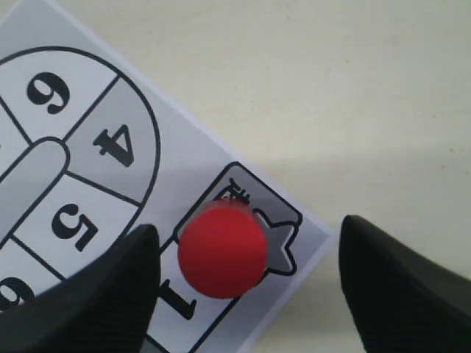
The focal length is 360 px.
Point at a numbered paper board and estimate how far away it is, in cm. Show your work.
Position in the image: (104, 157)
Edge pixels: (32, 297), (186, 112)
Size in the image = sqrt((186 - 32)^2 + (297 - 112)^2) = 241 px
Real size: about 12.5 cm
Depth = focal length * real size / size in the image = 360 * 12.5 / 241 = 18.7 cm
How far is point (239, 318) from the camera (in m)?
0.19
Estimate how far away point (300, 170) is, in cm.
19.2
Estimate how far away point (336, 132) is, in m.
0.19
